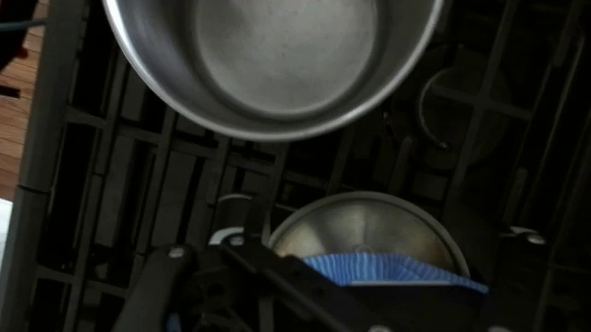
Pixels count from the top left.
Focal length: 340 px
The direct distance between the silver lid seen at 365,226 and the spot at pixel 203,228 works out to 0.141 m.
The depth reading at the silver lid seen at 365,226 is 0.281 m.
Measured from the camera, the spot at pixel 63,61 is 0.294 m away.
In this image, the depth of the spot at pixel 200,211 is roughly 0.306 m.
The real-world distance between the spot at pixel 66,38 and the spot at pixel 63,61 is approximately 0.020 m.
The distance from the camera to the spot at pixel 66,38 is 0.293 m.
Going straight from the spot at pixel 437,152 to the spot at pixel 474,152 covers 0.035 m.
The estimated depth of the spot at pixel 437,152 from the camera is 0.303 m.
